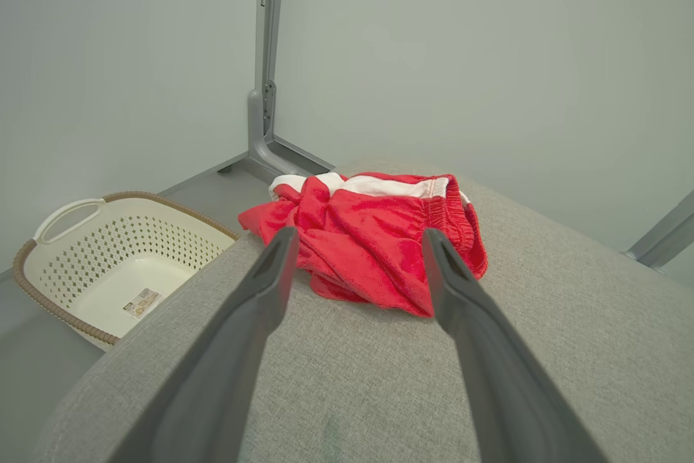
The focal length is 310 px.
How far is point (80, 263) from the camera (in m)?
0.532
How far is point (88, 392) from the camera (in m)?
0.188
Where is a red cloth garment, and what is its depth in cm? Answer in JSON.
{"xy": [362, 216], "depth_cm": 27.7}
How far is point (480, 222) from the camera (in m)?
0.363
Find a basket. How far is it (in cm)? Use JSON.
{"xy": [99, 272], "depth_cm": 57.0}
